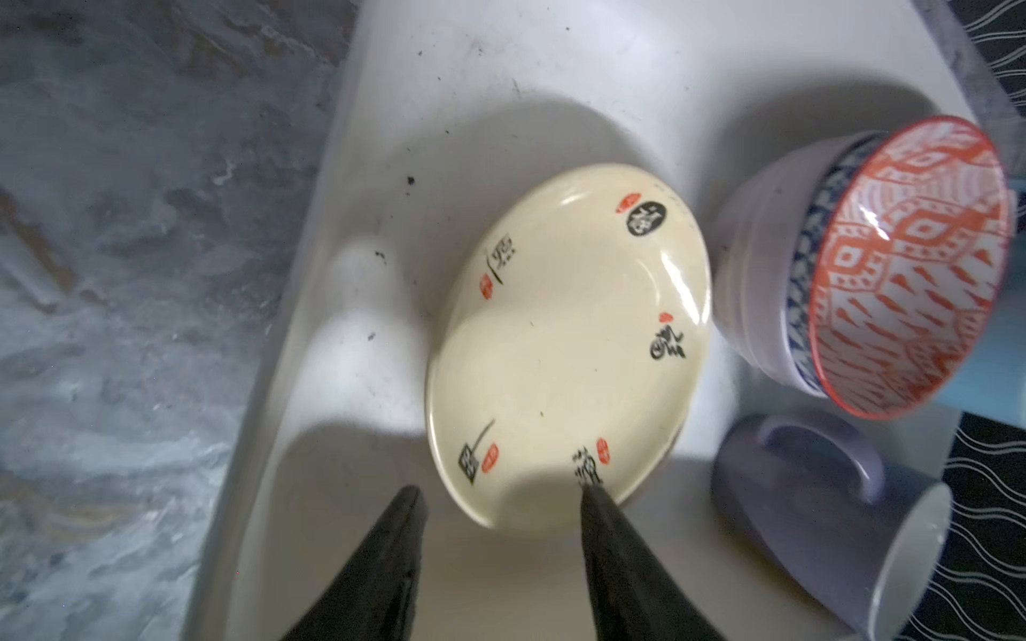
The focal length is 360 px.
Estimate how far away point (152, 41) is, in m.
0.104
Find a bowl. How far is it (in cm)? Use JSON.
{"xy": [568, 352], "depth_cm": 16.2}
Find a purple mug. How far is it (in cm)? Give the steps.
Location: (846, 517)
Edge pixels: (788, 573), (870, 443)
Apparent size = sqrt((870 - 788)^2 + (573 - 443)^2) = 154 px
Real size ≈ 8.7 cm
Distance = focal length * real size / apparent size = 360 * 8.7 / 154 = 20.3 cm
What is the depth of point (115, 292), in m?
0.110
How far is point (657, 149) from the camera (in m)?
0.184
